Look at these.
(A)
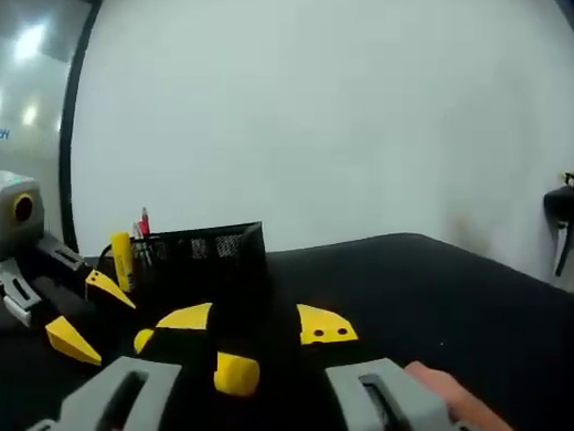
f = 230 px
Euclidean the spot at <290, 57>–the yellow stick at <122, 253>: 643 mm
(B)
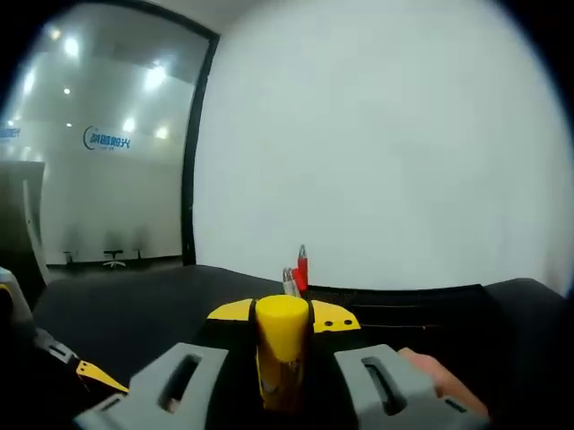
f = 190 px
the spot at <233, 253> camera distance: 656 mm
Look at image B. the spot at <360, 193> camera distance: 425 mm
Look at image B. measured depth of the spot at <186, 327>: 251 mm
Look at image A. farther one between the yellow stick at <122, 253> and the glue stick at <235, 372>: the yellow stick
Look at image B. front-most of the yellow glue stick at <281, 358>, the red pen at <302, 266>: the yellow glue stick
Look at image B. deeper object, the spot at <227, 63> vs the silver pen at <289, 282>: the spot at <227, 63>
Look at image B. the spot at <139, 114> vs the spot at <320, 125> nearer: the spot at <320, 125>
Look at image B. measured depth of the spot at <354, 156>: 434 mm
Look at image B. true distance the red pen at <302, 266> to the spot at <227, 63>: 1092 mm
